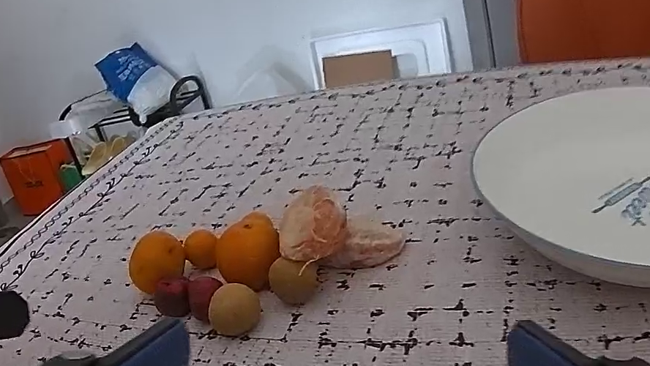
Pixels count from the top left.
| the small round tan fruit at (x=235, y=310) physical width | 2.7cm |
